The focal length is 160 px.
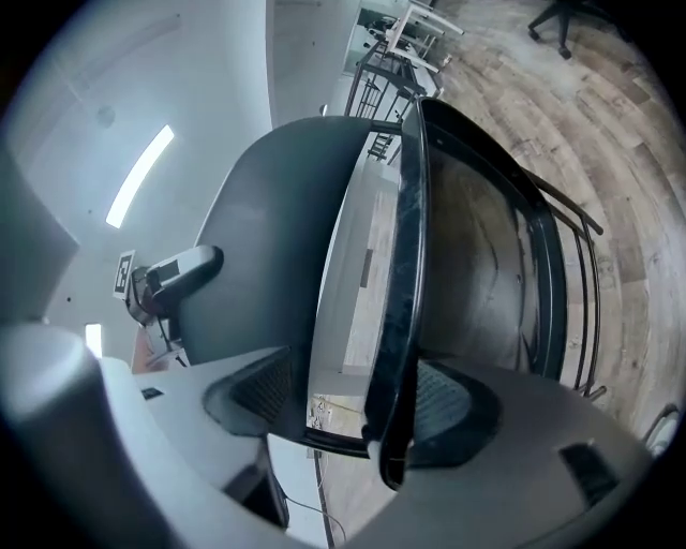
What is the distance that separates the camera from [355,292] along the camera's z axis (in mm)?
320

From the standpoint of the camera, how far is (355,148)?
0.198m

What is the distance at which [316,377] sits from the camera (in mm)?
290

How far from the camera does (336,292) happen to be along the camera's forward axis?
0.304 metres

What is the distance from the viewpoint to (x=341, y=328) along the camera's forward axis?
30.9 cm

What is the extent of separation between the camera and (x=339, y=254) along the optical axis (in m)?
0.309

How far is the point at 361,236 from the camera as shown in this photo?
1.092 ft

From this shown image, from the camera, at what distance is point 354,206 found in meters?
0.328

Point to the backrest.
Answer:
[280, 236]
